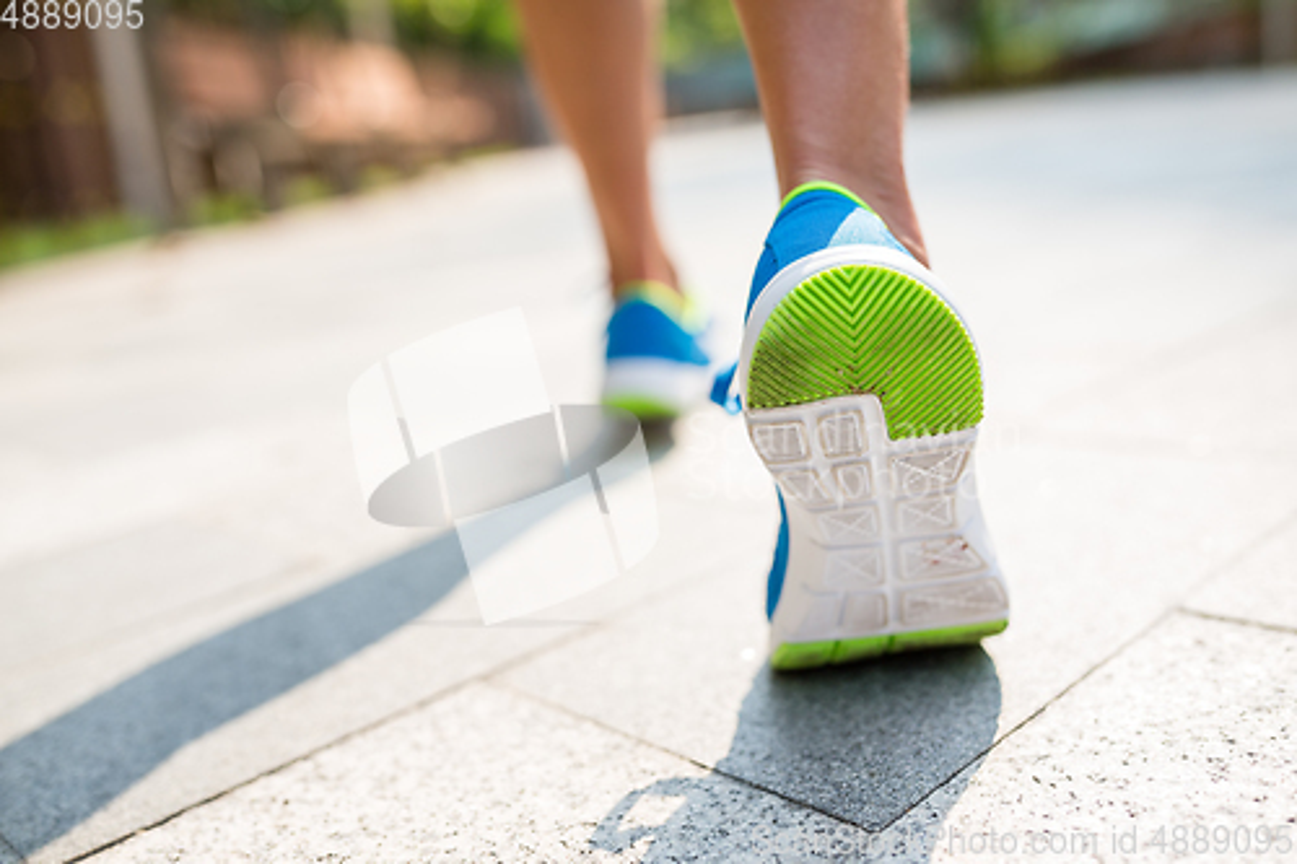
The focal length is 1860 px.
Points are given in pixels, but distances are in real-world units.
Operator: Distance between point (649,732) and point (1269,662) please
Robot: 9.8 in
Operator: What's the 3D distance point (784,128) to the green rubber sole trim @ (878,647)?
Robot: 8.6 in
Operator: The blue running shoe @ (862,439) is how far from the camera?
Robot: 28.4 in
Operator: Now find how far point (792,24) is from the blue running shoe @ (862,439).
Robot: 7.3 in
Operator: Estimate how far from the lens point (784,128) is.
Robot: 30.7 in
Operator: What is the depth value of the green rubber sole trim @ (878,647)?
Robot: 30.3 in
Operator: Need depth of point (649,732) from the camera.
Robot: 29.8 in
